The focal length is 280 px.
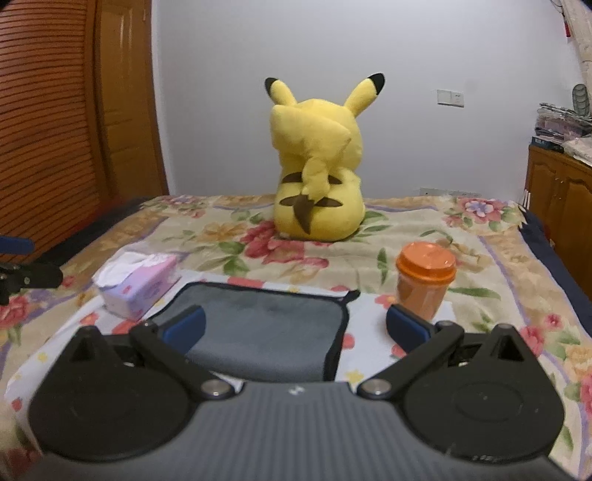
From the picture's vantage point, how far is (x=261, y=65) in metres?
1.398

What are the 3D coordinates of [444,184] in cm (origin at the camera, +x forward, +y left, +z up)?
(148.0, -89.4, 35.8)

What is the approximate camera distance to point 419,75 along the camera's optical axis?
1.228 m

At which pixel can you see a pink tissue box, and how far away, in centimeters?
(137,281), 42.3 centimeters

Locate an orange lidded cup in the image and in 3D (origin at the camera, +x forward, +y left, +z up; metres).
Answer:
[426,281], at (0.295, -0.150, -0.045)

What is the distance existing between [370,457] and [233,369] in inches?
12.79

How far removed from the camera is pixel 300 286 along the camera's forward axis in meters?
0.501

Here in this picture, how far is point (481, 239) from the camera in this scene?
642 mm

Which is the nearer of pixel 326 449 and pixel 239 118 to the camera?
pixel 326 449

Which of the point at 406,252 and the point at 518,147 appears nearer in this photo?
the point at 406,252

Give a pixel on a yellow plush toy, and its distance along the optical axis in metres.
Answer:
[318, 167], 0.589 metres

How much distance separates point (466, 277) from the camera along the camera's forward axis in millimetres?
503

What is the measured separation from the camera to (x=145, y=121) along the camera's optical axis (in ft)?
5.165

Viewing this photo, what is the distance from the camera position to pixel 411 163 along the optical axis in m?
1.481

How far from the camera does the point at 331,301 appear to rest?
44.0 cm

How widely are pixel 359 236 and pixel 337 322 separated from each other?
358 mm

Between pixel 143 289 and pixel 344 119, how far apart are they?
579 millimetres

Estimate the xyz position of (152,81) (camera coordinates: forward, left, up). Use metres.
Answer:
(1.528, 1.056, 1.172)

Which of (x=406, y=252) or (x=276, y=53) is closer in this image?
(x=406, y=252)

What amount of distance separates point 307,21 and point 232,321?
1.645 meters
